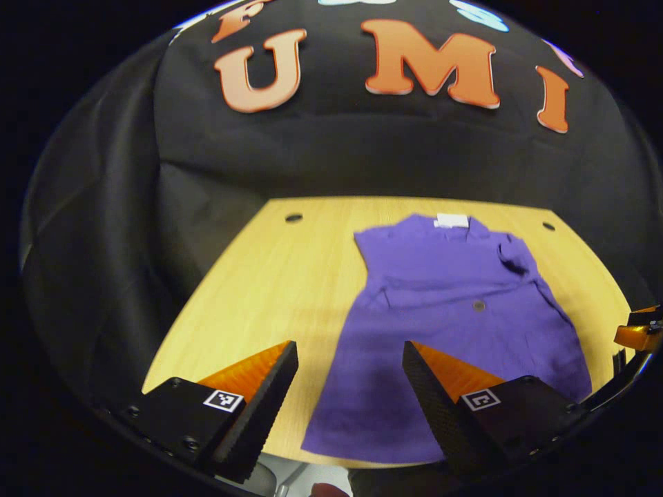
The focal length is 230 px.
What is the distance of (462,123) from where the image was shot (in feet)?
1.52

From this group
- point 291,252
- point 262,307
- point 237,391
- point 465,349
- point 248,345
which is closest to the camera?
point 237,391

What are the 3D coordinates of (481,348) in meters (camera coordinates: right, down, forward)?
(0.215, 0.166, 0.236)

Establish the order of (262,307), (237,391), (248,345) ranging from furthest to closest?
(262,307) > (248,345) > (237,391)

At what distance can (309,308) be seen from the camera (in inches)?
15.04

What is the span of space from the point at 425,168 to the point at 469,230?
0.27 m

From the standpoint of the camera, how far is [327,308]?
1.241 ft

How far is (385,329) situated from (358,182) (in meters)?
0.56

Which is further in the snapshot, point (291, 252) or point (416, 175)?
point (416, 175)

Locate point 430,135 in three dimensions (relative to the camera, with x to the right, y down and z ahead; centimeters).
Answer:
(28.3, -38.1, 52.4)

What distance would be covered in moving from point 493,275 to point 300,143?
0.67 m

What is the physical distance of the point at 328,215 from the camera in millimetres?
683

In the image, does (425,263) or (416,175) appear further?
(416,175)

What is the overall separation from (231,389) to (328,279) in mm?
373

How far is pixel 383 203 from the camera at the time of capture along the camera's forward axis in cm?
69.9

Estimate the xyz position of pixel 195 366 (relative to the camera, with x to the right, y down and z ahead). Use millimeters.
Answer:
(-240, 226, 277)

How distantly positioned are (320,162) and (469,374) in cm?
71.5

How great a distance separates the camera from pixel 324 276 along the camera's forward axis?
452mm

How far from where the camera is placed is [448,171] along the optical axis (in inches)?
23.86

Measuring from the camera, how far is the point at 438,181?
2.110 feet

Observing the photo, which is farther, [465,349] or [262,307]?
[262,307]

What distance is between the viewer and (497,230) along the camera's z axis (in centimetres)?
50.9

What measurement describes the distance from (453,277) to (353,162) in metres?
0.49
